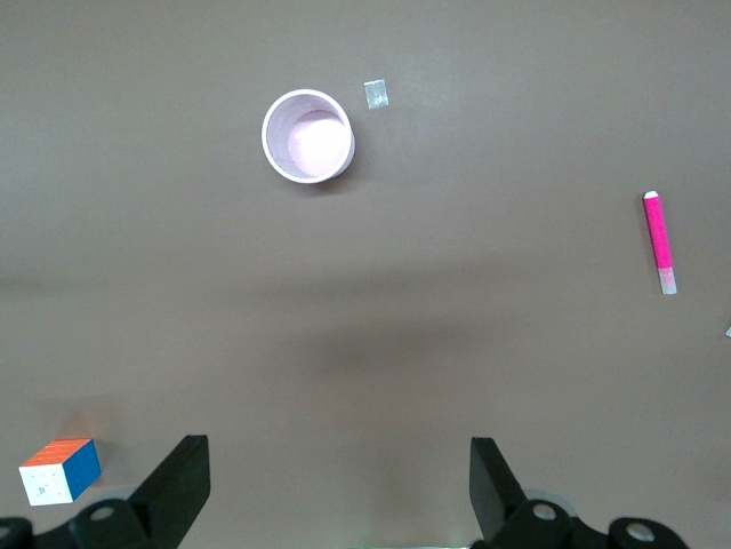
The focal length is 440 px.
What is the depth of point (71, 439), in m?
0.637
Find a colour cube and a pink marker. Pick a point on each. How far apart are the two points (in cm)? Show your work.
Colour cube: at (57, 475), depth ≈ 58.2 cm
Pink marker: at (653, 206), depth ≈ 52.6 cm
Difference across the image ≈ 83.0 cm
Depth difference = 58.2 - 52.6 = 5.6 cm
Straight-line distance = √(difference across the image² + depth difference²) = √(83.0² + 5.6²) = 83.2 cm
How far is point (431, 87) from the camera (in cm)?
51.4
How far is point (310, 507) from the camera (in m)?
0.648
